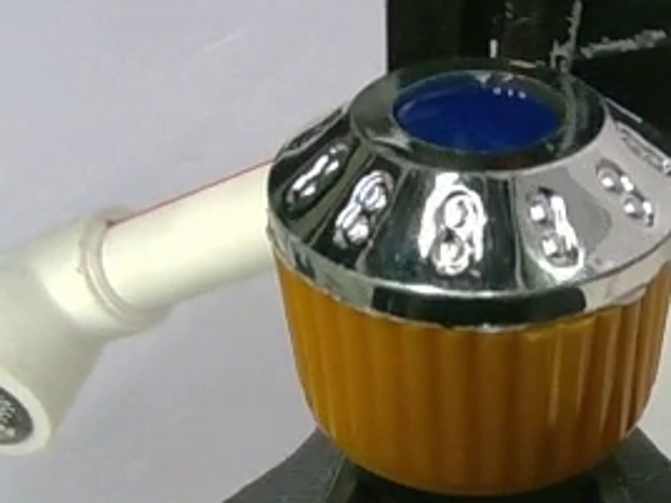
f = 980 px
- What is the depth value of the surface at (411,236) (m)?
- It's 0.087 m away.
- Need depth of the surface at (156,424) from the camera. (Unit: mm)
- 751 mm.
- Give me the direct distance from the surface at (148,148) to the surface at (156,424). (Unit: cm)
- Around 20.2 cm, point to point.
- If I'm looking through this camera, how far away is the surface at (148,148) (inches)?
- About 28.8 in.
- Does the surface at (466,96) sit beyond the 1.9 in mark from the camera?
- Yes.
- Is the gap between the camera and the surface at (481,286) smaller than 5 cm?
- No.
